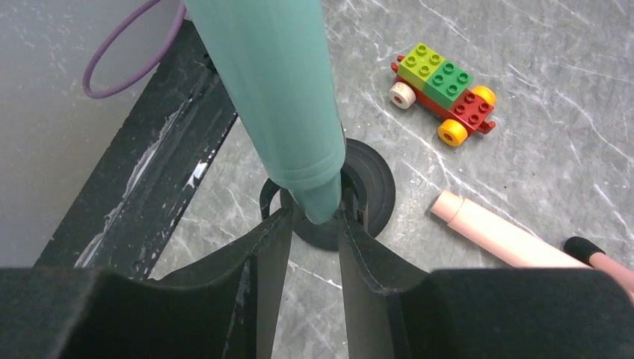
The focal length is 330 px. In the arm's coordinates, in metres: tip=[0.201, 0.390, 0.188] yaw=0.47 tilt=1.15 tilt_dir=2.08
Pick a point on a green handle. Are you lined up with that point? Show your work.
Green handle: pixel (274, 90)
Where the gripper would land if lowered vertically: (312, 221)
Gap right in the image ≈ -0.003 m
Gap up in the image ≈ 0.030 m
Image right, in the arm's axes = (cos(yaw), sin(yaw)) = (cos(0.47), sin(0.47)) = (0.892, 0.453)
Image up, in the arm's axes = (-sin(yaw), cos(yaw)) = (-0.453, 0.892)
Move = gap right · image right + gap up · image up = -0.003 · (0.892, 0.453) + 0.030 · (-0.453, 0.892) = (-0.016, 0.025) m
Goal = tip + move = (0.201, 0.390) + (-0.016, 0.025) = (0.185, 0.415) m
Distance to move = √((-0.016)² + 0.025²) = 0.030 m
Lined up (within 0.02 m)? 0.030 ≥ 0.02, so no
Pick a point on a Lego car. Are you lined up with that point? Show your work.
Lego car: pixel (443, 93)
Where the gripper would land if lowered vertically: (312, 221)
Gap right in the image ≈ 0.106 m
Gap up in the image ≈ 0.134 m
Image right, in the arm's axes = (cos(yaw), sin(yaw)) = (cos(0.47), sin(0.47)) = (0.892, 0.453)
Image up, in the arm's axes = (-sin(yaw), cos(yaw)) = (-0.453, 0.892)
Move = gap right · image right + gap up · image up = 0.106 · (0.892, 0.453) + 0.134 · (-0.453, 0.892) = (0.034, 0.168) m
Goal = tip + move = (0.201, 0.390) + (0.034, 0.168) = (0.235, 0.558) m
Distance to move = √(0.034² + 0.168²) = 0.171 m
Lined up (within 0.02 m)? 0.171 ≥ 0.02, so no
